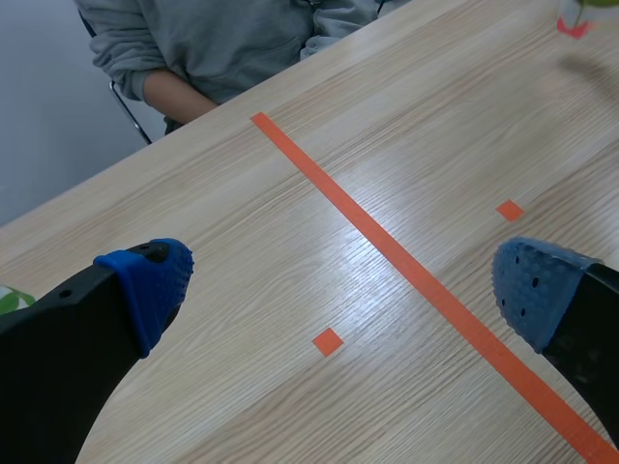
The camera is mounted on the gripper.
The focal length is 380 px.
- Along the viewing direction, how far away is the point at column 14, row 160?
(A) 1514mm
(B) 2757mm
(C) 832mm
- C
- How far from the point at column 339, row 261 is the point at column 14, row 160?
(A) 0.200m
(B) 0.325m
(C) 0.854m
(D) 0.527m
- C
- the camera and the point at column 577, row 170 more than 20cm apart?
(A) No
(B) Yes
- B
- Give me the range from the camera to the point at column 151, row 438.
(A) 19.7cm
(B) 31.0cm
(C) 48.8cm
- B
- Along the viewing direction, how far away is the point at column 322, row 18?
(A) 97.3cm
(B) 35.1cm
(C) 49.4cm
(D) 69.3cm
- D
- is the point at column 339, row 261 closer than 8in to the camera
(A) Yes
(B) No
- B
